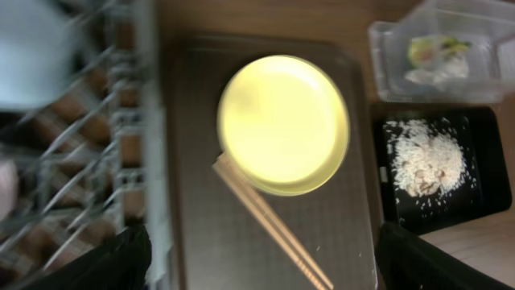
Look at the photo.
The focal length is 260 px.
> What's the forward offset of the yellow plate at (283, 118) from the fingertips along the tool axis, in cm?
27.3 cm in the pointing direction.
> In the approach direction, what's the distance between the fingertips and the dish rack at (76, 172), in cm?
Still 15.4 cm.
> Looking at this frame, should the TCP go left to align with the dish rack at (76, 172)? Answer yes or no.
Yes
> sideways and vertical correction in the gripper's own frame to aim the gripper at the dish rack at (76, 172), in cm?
Shift 18.7 cm left and 6.9 cm down.
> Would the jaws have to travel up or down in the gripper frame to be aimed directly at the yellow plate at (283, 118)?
It's down.
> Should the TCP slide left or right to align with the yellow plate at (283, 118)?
The answer is right.
